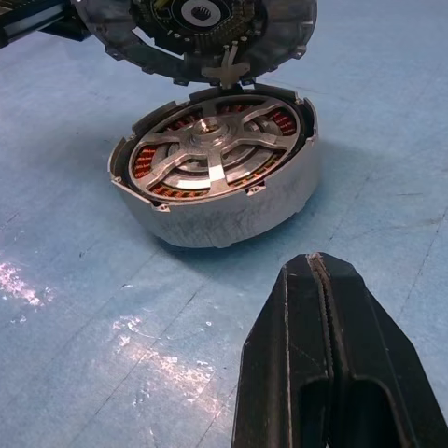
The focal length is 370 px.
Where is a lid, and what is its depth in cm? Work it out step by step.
Pixel: (199, 23)
Edges: (104, 43), (306, 43)
Apparent size = 306 − 104 = 202 px
True size ≈ 9.9 cm
Depth = focal length × true size / apparent size = 370 × 9.9 / 202 = 18.1 cm
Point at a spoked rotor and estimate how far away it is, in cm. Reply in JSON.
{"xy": [212, 140], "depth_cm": 17.6}
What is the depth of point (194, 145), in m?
0.177
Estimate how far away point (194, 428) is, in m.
0.118
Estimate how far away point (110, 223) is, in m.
0.197
